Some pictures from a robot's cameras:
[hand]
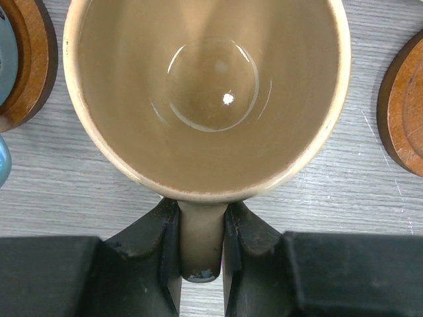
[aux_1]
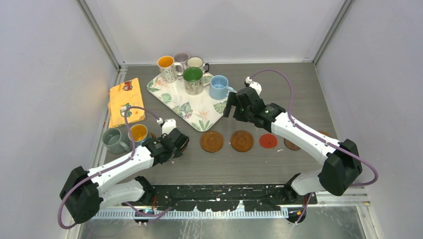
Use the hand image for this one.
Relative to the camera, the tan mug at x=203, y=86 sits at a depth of 14.5 cm.
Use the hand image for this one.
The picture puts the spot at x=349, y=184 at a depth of 20.2 cm.
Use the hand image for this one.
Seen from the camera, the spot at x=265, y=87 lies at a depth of 13.3 cm.
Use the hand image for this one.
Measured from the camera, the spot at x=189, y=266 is 11.3 cm away.
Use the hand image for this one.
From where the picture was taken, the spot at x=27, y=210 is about 19.7 cm away.
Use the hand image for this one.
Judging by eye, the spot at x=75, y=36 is 8.3 cm from the camera.
